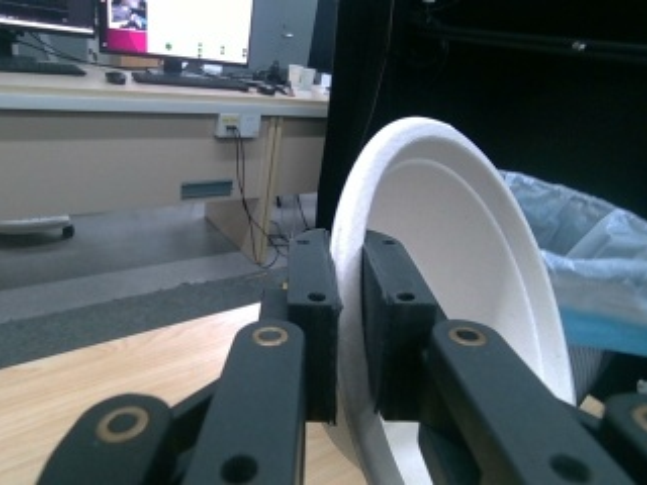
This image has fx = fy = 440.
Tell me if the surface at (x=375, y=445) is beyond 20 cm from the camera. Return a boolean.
False
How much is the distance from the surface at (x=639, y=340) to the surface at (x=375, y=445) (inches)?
Approximately 11.5 in
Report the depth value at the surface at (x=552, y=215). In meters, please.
Approximately 0.457 m
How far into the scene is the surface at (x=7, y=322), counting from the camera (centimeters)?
Approximately 134.2 cm
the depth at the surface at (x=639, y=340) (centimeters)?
Approximately 30.0 cm
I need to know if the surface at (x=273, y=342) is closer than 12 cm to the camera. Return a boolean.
True
